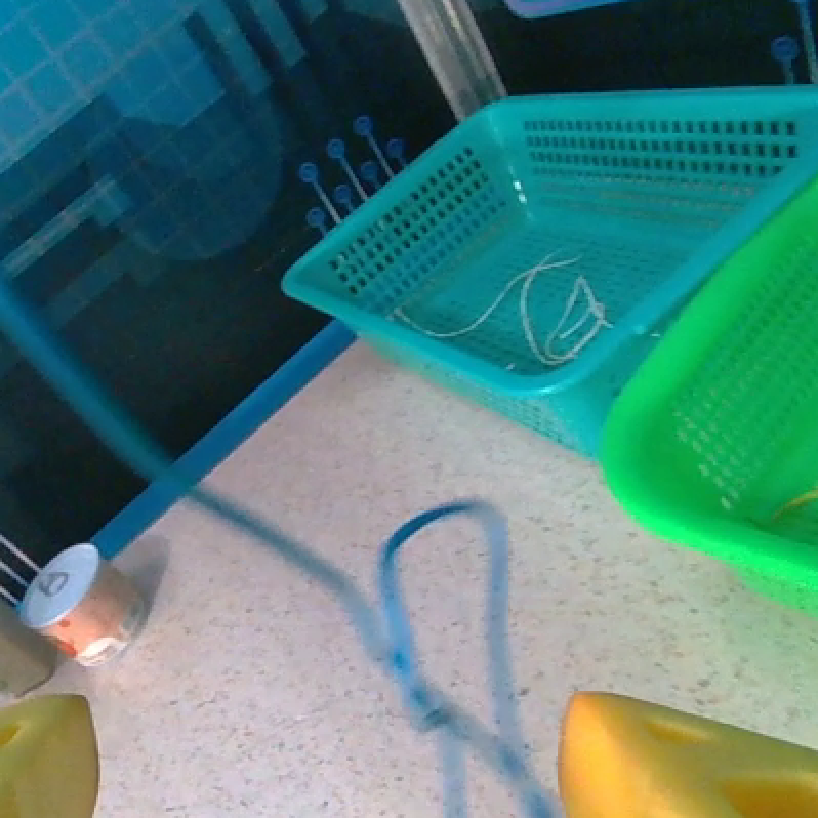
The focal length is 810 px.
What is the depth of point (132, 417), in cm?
76.9
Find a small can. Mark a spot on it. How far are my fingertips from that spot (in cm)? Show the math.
Where the fingertips would meet: at (326, 734), depth ~ 9.3 cm
Small can: at (80, 601), depth ~ 57.8 cm
Forward = object depth - fingertip depth = 57.8 - 9.3 = 48.5 cm
Right of the fingertips ~ -17.0 cm
Down from the fingertips ~ 8.4 cm
Straight-line distance = sqrt(forward**2 + right**2 + down**2) = sqrt(48.5**2 + (-17.0)**2 + 8.4**2) = 52.1 cm
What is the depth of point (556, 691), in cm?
39.7
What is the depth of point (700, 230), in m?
0.57
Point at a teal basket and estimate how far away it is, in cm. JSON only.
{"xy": [642, 187], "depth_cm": 60.0}
